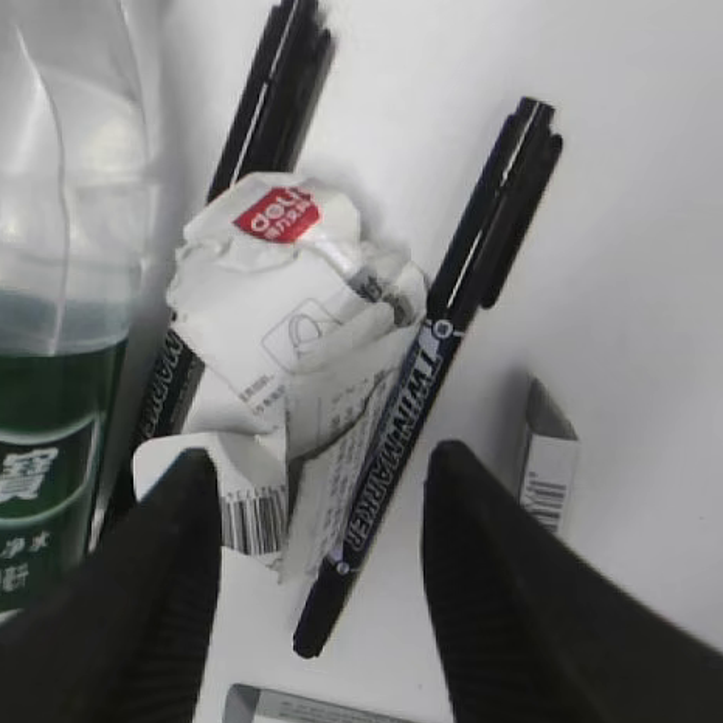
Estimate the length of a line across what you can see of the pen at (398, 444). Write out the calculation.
Actual span ≈ 13.8 cm
Endpoints: (308, 655), (546, 104)
Apparent span = √((546 − 308)² + (655 − 104)²) = 600 px
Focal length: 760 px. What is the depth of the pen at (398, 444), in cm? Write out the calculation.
Depth = focal length × actual span / apparent span = 760 × 13.8 / 600 = 17.5 cm
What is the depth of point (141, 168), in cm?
14.5
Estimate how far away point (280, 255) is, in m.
0.161
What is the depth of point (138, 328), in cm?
18.0
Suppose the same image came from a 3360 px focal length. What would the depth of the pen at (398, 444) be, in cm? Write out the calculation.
Depth = focal length × actual span / apparent span = 3360 × 13.8 / 600 = 77.3 cm
